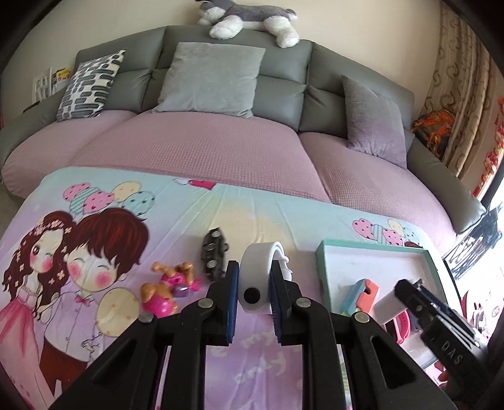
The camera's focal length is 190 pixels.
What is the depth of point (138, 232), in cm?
24.7
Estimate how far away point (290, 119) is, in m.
0.821
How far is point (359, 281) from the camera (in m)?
0.238
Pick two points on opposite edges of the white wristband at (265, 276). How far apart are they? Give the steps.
Real size ≈ 3.9 cm
Opposite edges: (265, 242), (265, 306)
Apparent size = 306 - 242 = 64 px
